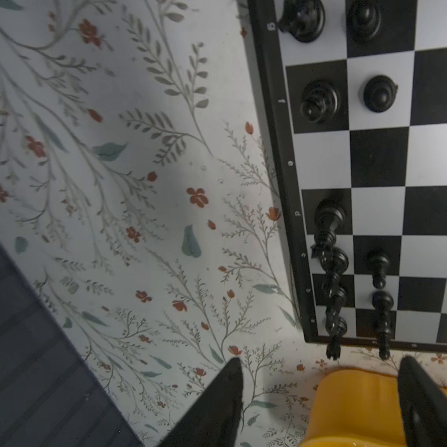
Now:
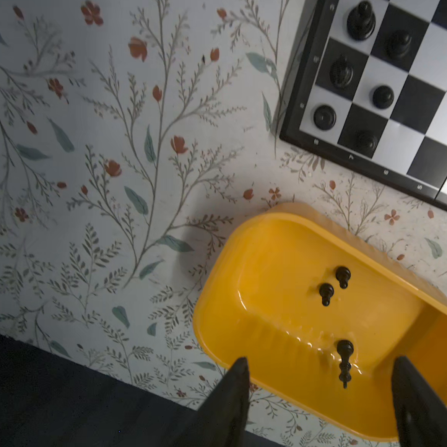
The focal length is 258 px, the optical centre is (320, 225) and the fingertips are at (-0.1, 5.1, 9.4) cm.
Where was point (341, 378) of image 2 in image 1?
out of view
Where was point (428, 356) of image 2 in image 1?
out of view
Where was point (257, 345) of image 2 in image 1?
out of view
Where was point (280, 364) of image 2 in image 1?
out of view
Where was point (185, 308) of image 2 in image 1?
[289, 438]
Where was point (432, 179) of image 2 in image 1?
out of view
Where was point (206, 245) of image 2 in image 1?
[285, 401]
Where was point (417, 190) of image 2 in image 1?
out of view
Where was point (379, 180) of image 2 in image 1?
[410, 350]
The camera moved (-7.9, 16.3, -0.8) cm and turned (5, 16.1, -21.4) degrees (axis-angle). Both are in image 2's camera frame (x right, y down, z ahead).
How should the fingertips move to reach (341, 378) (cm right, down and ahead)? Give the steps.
Same point in image 1: out of view, so can't triangulate
Depth by eye ≈ 26.7 cm
Right of the camera ≈ 2.2 cm
Down from the camera ≈ 14.9 cm
From the fingertips = (right, down, depth) - fingertips = (2.2, 14.9, 26.7) - (-0.1, 5.1, 9.4) = (2.3, 9.8, 17.3) cm
Between the fingers? no
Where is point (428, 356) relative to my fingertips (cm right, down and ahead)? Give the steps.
Same point in image 1: out of view, so can't triangulate
Depth by eye ≈ 27.6 cm
Right of the camera ≈ 11.6 cm
Down from the camera ≈ 13.2 cm
From the fingertips = (right, down, depth) - fingertips = (11.6, 13.2, 27.6) - (-0.1, 5.1, 9.4) = (11.7, 8.1, 18.2) cm
Between the fingers? no
